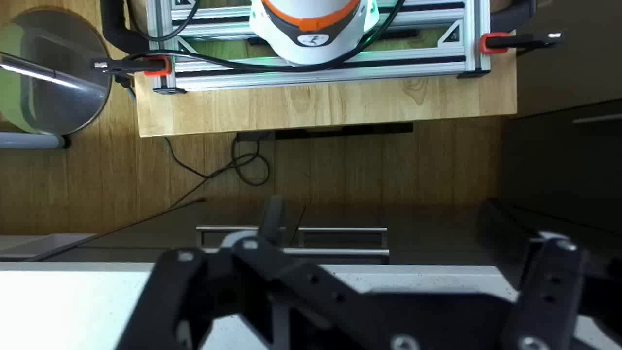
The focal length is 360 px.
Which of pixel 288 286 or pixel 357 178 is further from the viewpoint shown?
pixel 357 178

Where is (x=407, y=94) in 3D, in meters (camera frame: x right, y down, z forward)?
(0.149, -0.131, 0.566)

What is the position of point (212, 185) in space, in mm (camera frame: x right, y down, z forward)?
(-388, 37, 1363)

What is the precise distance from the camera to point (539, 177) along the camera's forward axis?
992mm

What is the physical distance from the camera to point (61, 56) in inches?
51.25

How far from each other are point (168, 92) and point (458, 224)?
26.38 inches

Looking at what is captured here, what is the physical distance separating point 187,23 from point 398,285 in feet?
1.536

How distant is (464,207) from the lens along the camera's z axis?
3.908ft

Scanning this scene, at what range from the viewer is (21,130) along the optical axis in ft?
4.630

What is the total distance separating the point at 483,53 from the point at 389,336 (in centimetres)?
52.6

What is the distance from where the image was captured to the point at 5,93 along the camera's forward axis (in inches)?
51.84

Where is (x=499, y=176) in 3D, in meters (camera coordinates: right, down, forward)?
(0.653, 0.001, 1.251)

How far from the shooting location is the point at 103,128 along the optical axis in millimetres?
1406

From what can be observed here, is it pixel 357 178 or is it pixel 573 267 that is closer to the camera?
pixel 573 267

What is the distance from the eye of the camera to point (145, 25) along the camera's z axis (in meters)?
0.539

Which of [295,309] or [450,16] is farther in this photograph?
[450,16]

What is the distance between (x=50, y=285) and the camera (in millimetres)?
520

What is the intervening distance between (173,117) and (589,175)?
875 mm

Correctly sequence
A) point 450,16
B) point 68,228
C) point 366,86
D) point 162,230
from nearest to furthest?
point 450,16
point 366,86
point 162,230
point 68,228

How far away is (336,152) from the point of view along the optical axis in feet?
4.284

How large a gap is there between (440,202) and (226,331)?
984mm

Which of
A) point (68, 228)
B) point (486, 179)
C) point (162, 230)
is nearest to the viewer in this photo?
point (162, 230)

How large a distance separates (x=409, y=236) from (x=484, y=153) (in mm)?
748
